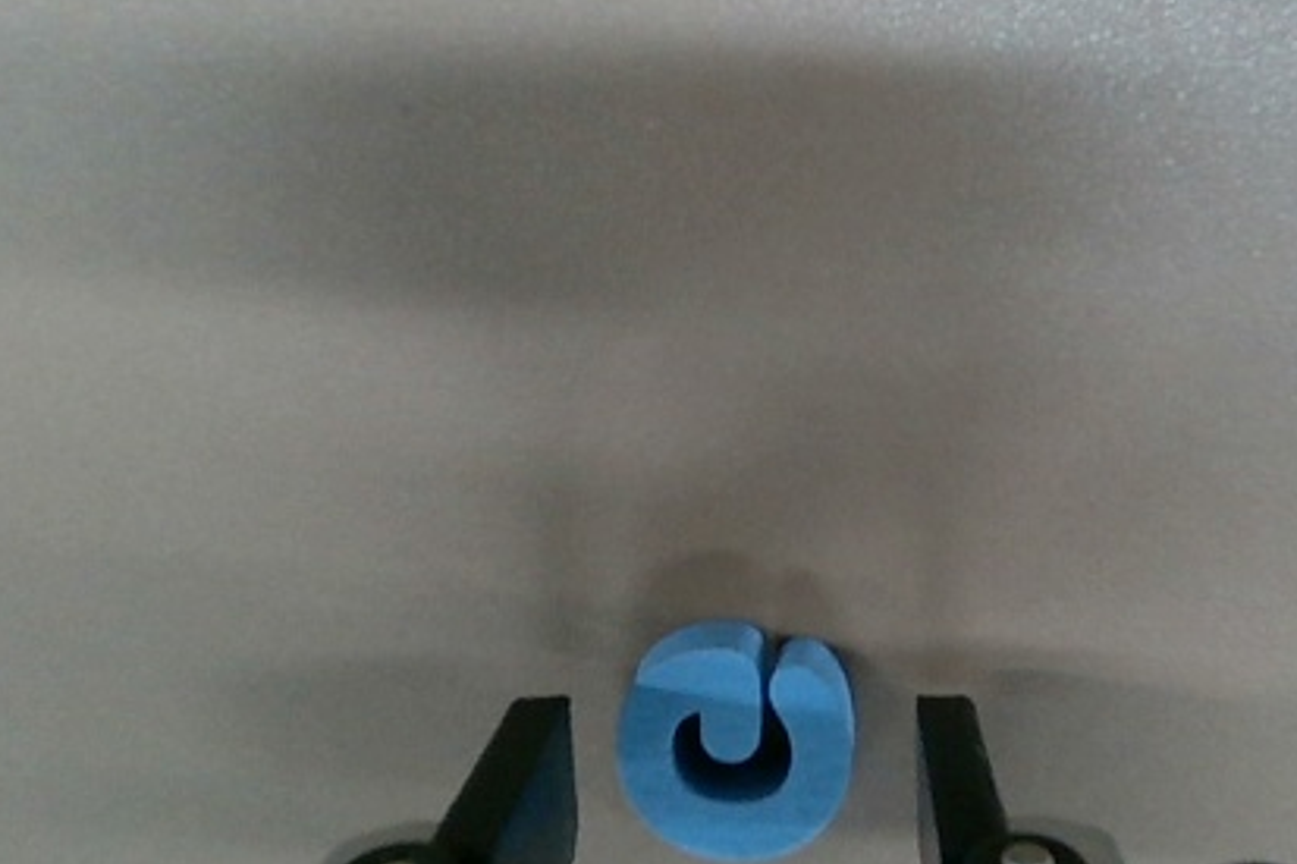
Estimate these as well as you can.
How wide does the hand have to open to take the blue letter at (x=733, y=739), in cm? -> 3.1 centimetres
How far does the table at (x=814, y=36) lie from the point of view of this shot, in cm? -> 14.6 centimetres
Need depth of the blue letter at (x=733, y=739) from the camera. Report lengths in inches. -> 6.2 inches
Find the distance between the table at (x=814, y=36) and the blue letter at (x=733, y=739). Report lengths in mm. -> 90 millimetres
